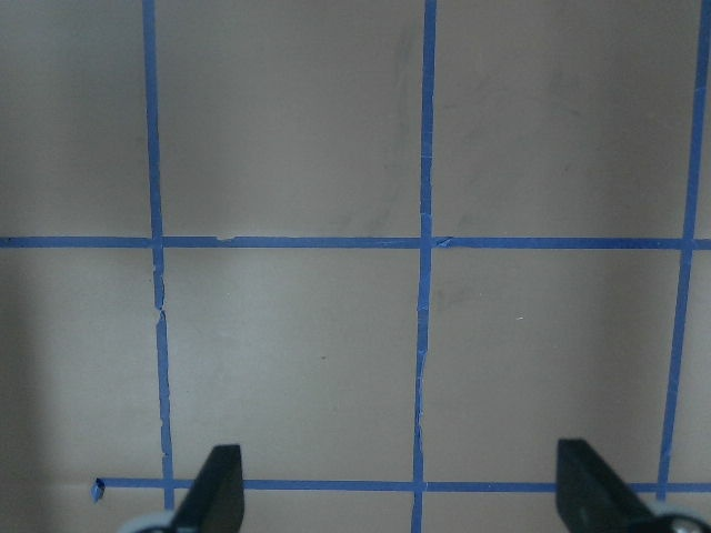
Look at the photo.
### How far into the scene is the spot at (446, 37), counting from the camera? Measure in cm. Roughly is fine.
45 cm

### Does the spot at (354, 432) lie beyond 100 cm of the camera? Yes or no?
No

### So how far away from us is the spot at (167, 313) in this picture? Measure in cm. Roughly is fine.
48 cm

### is the spot at (571, 212) closer than 90 cm to the camera
Yes or no?
Yes

### Let me check the distance from the spot at (30, 502) to the spot at (571, 212). Measure in cm. Roughly is fine.
59 cm

### Give me the depth of the spot at (301, 405). Measure in cm. Roughly is fine.
49 cm

### Distance from the spot at (354, 432) to the spot at (301, 405)? Measure in cm. Roughly is fine.
6 cm

### Check whether the distance from the camera to the spot at (30, 502) is below 20 cm. Yes or no?
No

